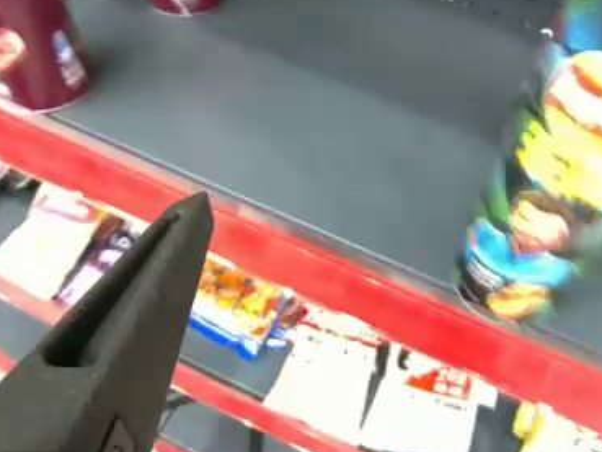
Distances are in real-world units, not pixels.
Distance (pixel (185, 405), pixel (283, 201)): 33 in
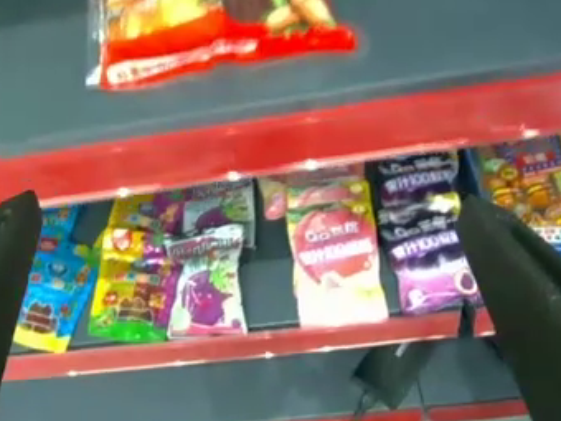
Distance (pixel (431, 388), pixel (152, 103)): 34 in
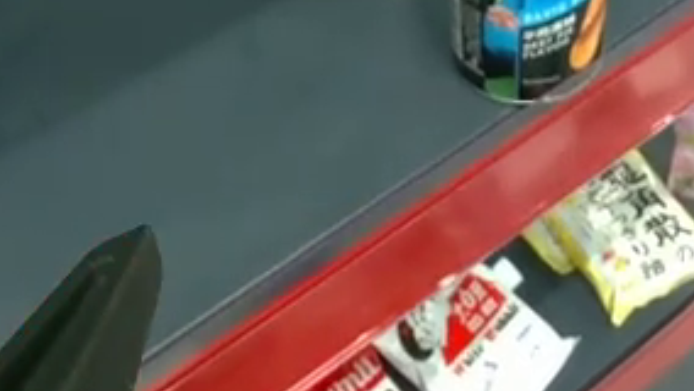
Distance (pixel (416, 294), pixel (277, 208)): 3 in
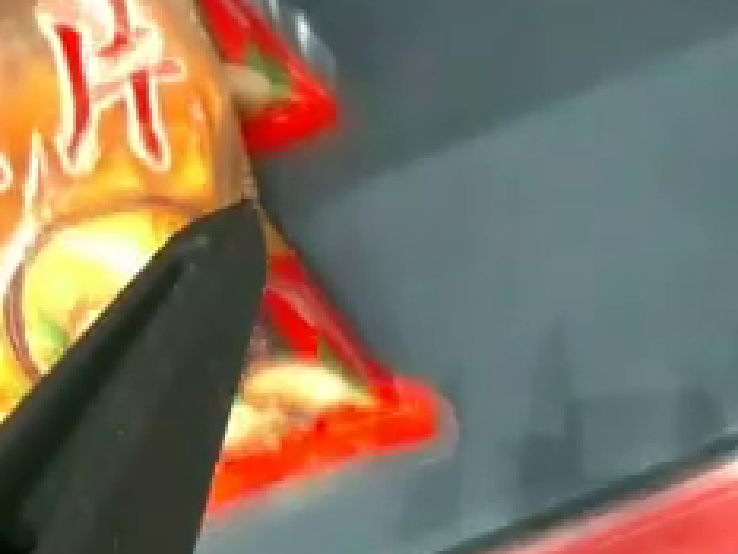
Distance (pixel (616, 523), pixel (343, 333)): 4 in
